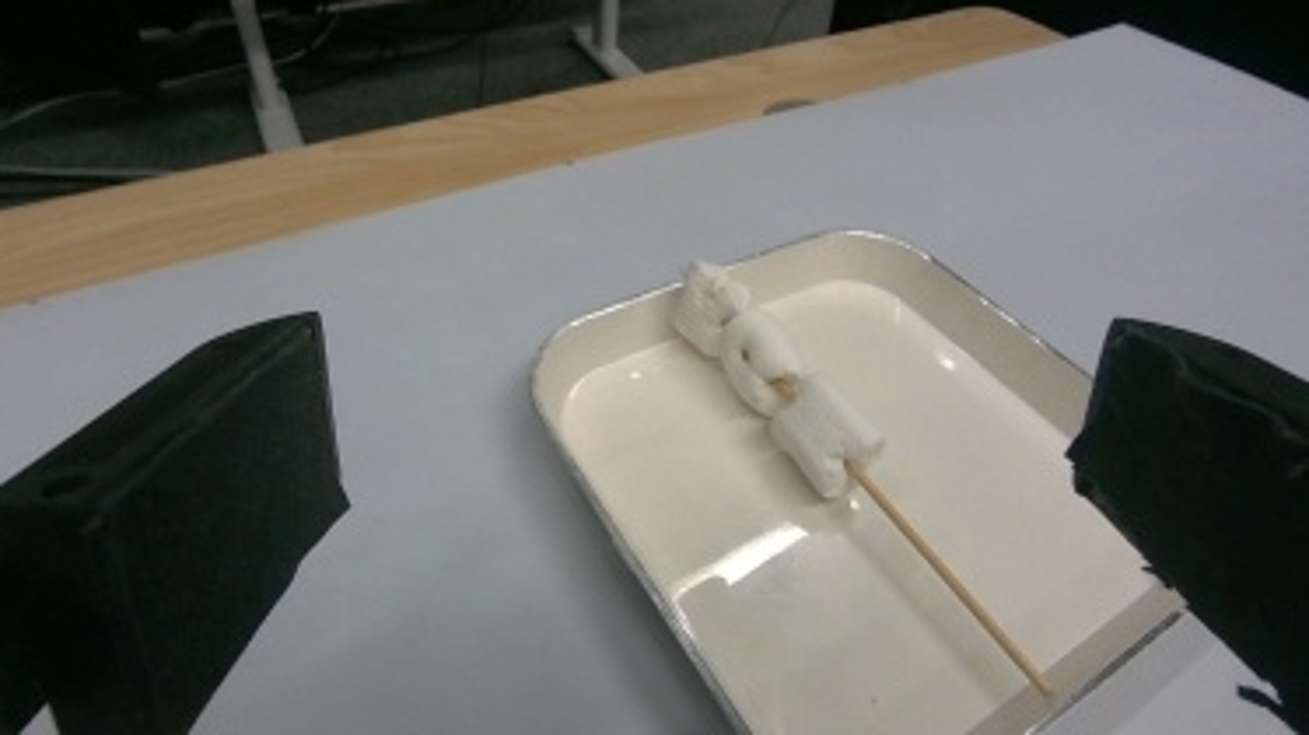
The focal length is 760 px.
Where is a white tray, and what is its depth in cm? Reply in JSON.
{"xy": [838, 645], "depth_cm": 18.1}
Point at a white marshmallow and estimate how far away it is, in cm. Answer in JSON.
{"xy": [820, 428], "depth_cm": 20.4}
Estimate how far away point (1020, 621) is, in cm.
18.7
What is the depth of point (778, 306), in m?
0.268
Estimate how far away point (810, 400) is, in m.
0.208
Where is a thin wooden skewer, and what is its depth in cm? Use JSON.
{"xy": [852, 463], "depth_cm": 20.2}
